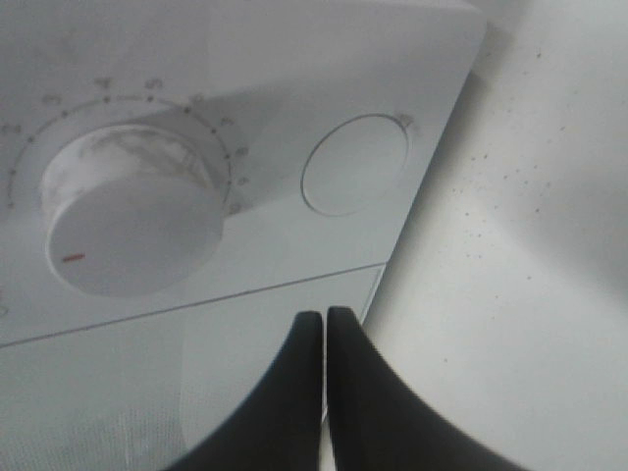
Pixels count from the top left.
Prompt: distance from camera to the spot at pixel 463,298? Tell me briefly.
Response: The camera is 17.5 cm from the spot at pixel 463,298.

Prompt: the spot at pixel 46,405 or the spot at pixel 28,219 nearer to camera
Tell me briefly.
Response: The closer one is the spot at pixel 28,219.

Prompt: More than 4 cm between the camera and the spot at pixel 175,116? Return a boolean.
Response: True

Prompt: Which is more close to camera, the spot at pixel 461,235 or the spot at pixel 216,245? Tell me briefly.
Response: I'd say the spot at pixel 216,245.

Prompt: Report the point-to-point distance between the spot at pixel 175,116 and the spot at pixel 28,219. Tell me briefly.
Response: That's roughly 4.0 cm.

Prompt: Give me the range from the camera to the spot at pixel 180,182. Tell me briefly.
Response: Roughly 9.8 cm from the viewpoint.

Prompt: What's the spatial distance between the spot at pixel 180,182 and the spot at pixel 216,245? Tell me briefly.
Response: I get 2.1 cm.

